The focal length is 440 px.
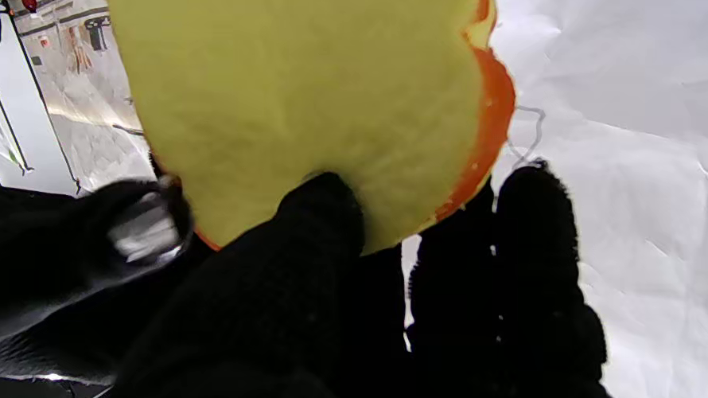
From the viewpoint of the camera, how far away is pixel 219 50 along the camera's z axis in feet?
0.36

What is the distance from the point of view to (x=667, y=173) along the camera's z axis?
603 mm

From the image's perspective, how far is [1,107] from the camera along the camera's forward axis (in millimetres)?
2818

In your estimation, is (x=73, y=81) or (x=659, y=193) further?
(x=73, y=81)

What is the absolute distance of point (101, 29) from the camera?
67.60 inches

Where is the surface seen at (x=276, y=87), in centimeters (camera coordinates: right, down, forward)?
(-1.9, -2.7, 10.6)

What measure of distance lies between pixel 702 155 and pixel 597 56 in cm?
20.7

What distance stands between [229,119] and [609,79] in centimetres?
71.0

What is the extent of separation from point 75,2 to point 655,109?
83.51 inches

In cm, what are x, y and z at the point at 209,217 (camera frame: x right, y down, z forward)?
(-4.0, 0.5, 12.0)

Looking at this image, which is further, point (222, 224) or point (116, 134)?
point (116, 134)

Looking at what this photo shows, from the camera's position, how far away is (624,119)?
643 millimetres

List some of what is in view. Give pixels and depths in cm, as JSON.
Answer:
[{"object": "slice", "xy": [289, 57], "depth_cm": 10.3}]

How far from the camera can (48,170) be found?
9.976 feet

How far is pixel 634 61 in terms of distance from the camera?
63.0 cm

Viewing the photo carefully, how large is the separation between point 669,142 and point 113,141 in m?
2.11

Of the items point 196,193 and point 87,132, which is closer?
point 196,193

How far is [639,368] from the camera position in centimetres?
66.2
